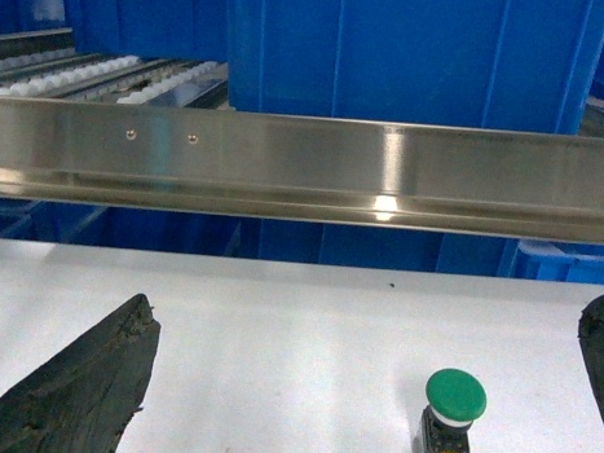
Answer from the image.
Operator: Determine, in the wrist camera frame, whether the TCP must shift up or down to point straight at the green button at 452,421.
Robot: down
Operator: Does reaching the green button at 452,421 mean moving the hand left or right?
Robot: right
